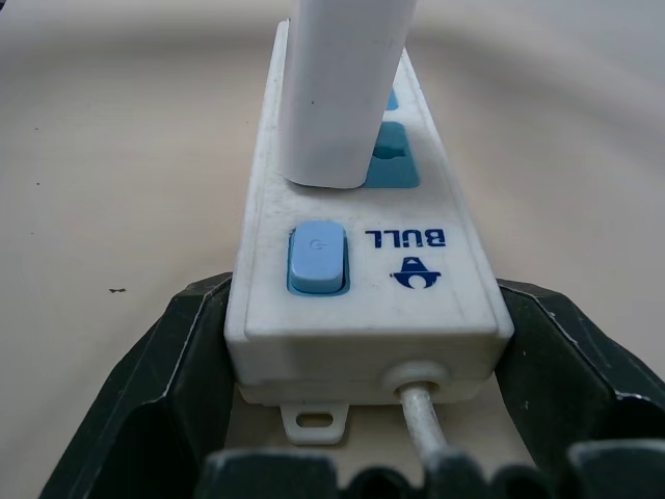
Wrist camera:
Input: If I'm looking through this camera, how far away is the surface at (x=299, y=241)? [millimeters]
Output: Close to 82mm.
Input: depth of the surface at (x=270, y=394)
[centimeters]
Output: The camera is 8.6cm from the surface at (x=270, y=394).
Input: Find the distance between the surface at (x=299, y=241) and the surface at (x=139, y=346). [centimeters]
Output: 3.4cm or so.
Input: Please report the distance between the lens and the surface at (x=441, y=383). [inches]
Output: Somewhere near 3.3in.
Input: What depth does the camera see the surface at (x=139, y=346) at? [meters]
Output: Somewhere near 0.065m.
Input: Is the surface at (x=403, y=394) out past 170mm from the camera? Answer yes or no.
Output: no
